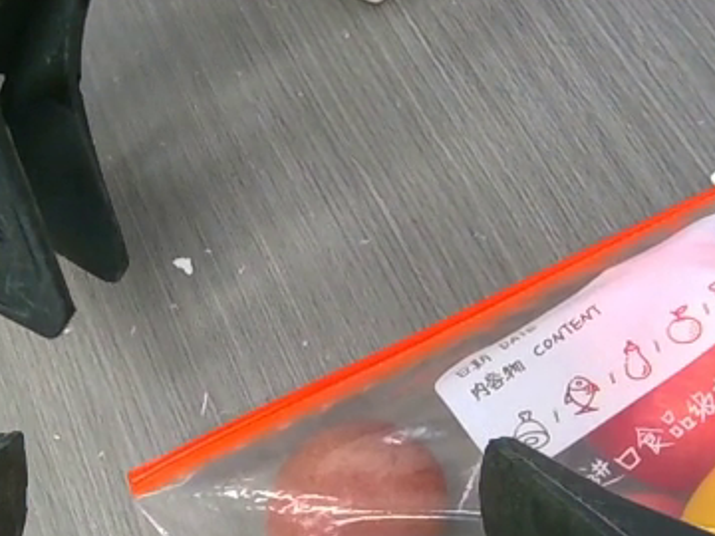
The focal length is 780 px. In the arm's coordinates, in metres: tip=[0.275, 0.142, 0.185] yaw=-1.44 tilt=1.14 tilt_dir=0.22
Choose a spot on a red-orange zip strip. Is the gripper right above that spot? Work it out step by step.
Red-orange zip strip: pixel (163, 471)
Spot straight below the gripper: (319, 499)
Offset right in the picture ≈ -0.059 m
Offset up in the picture ≈ 0.012 m
Picture right, in the arm's axes = (cos(yaw), sin(yaw)) = (cos(-1.44), sin(-1.44)) = (0.130, -0.991)
Picture up, in the arm's axes = (-sin(yaw), cos(yaw)) = (0.991, 0.130)
Move = offset right · picture right + offset up · picture up = -0.059 · (0.130, -0.991) + 0.012 · (0.991, 0.130) = (0.004, 0.060) m
Goal = tip + move = (0.275, 0.142) + (0.004, 0.060) = (0.279, 0.202) m
Length of the move = √(0.004² + 0.060²) = 0.060 m
Lined up (within 0.02 m)? 0.060 ≥ 0.02, so no
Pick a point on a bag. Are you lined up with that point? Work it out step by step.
Bag: pixel (706, 326)
Spot straight below the gripper: (319, 499)
Offset right in the picture ≈ 0.114 m
Offset up in the picture ≈ 0.044 m
Picture right, in the arm's axes = (cos(yaw), sin(yaw)) = (cos(-1.44), sin(-1.44)) = (0.130, -0.991)
Picture up, in the arm's axes = (-sin(yaw), cos(yaw)) = (0.991, 0.130)
Move = offset right · picture right + offset up · picture up = 0.114 · (0.130, -0.991) + 0.044 · (0.991, 0.130) = (0.058, -0.107) m
Goal = tip + move = (0.275, 0.142) + (0.058, -0.107) = (0.333, 0.035) m
Length of the move = √(0.058² + (-0.107)²) = 0.122 m
Lined up (within 0.02 m)? 0.122 ≥ 0.02, so no
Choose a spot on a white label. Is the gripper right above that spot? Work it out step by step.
White label: pixel (557, 380)
Spot straight below the gripper: (319, 499)
Offset right in the picture ≈ 0.074 m
Offset up in the picture ≈ 0.032 m
Picture right, in the arm's axes = (cos(yaw), sin(yaw)) = (cos(-1.44), sin(-1.44)) = (0.130, -0.991)
Picture up, in the arm's axes = (-sin(yaw), cos(yaw)) = (0.991, 0.130)
Move = offset right · picture right + offset up · picture up = 0.074 · (0.130, -0.991) + 0.032 · (0.991, 0.130) = (0.041, -0.069) m
Goal = tip + move = (0.275, 0.142) + (0.041, -0.069) = (0.316, 0.073) m
Length of the move = √(0.041² + (-0.069)²) = 0.080 m
Lined up (within 0.02 m)? 0.080 ≥ 0.02, so no
